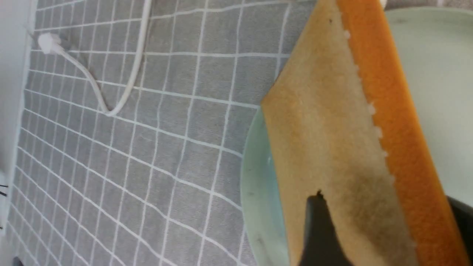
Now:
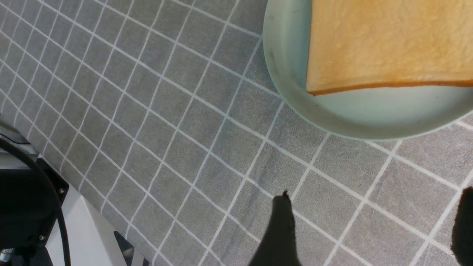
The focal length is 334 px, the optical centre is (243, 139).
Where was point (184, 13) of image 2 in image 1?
[171, 183]
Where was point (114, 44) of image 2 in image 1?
[119, 219]
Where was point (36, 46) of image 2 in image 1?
[62, 222]
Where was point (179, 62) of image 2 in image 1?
[178, 239]
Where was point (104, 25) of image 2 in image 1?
[108, 198]
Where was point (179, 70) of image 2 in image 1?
[179, 249]
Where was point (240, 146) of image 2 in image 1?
out of view
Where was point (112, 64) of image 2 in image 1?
[122, 241]
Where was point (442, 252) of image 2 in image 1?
out of view
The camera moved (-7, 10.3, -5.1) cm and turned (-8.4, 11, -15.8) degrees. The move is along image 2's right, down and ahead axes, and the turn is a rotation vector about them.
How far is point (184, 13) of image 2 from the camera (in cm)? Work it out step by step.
In image 1: (171, 183)
Lens distortion: small
Corrected for the turn = (171, 183) rotated by (8.4, -11, 15.8) degrees = (98, 104)
Shift in y = 104 − 13 = 91 px
Pixels from centre = 104 − 139 = -35 px
Depth = (focal length × move down − pixels from centre × move ahead) / shift = (334 × 10.3 − (-35) × (-5.1)) / 91 = (3440.2 − 178.5) / 91 = 3261.7 / 91 = 35.8 cm
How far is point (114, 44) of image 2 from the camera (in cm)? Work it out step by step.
In image 1: (119, 219)
Lens distortion: small
Corrected for the turn = (119, 219) rotated by (8.4, -11, 15.8) degrees = (31, 126)
Shift in x = 31 − 114 = -83 px
Pixels from centre = 31 − 243 = -212 px
Depth = (focal length × move right − pixels from centre × move ahead) / shift = (334 × (-7) − (-212) × (-5.1)) / (-83) = (-2338 − 1081.2) / (-83) = -3419.2 / (-83) = 41.2 cm
